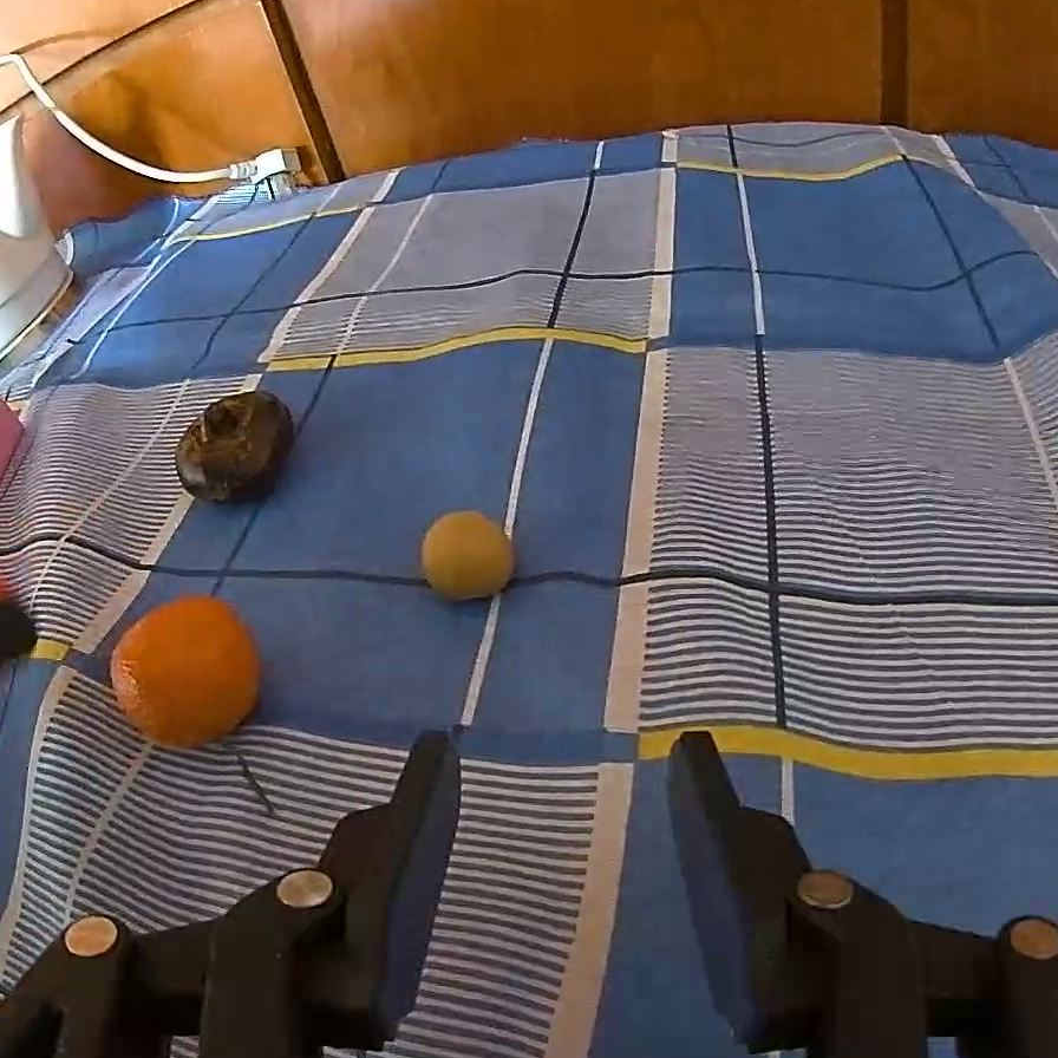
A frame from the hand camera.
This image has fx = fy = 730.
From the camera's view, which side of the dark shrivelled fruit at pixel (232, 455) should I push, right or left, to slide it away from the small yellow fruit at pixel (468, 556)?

right

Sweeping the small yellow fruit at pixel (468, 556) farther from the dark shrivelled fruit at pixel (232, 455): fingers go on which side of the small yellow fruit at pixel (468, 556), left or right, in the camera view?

left

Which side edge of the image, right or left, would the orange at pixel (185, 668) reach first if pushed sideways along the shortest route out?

left

